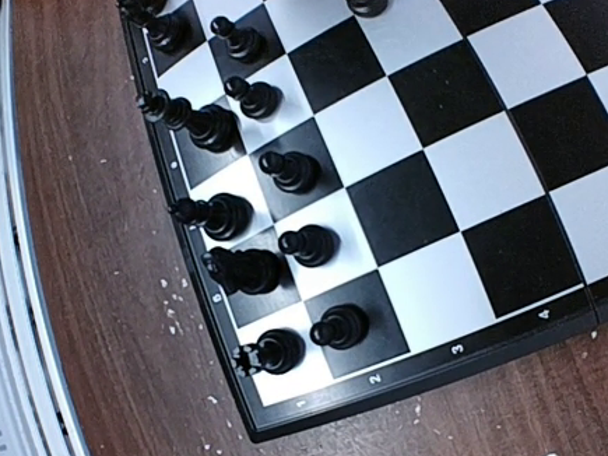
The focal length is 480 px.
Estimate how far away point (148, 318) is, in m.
0.229
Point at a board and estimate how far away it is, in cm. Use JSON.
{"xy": [516, 134], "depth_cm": 14.6}
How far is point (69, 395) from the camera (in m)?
0.259
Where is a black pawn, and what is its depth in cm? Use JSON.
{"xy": [343, 326], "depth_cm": 16.4}
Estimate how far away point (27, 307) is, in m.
0.274
